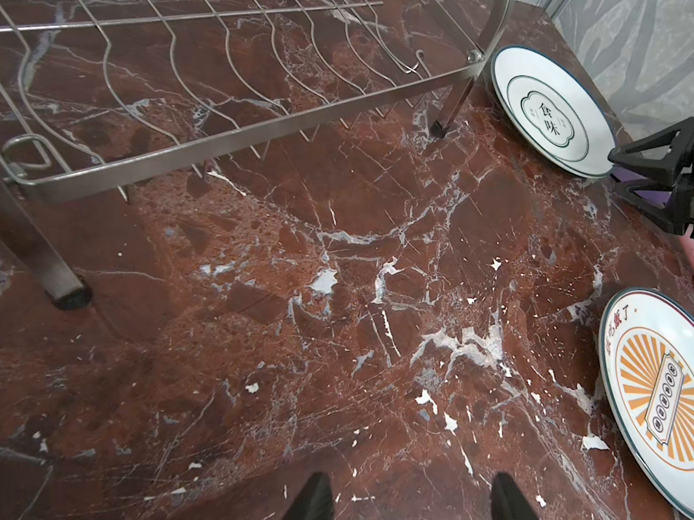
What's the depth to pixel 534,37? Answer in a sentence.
Pixel 534,37 sits 56.0 cm from the camera.
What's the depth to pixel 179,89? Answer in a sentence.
Pixel 179,89 sits 30.4 cm from the camera.
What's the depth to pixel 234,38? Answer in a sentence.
Pixel 234,38 sits 34.6 cm from the camera.
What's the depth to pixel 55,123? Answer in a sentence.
Pixel 55,123 sits 26.4 cm from the camera.
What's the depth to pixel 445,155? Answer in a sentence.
Pixel 445,155 sits 36.3 cm from the camera.
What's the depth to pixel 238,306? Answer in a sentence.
Pixel 238,306 sits 23.9 cm from the camera.
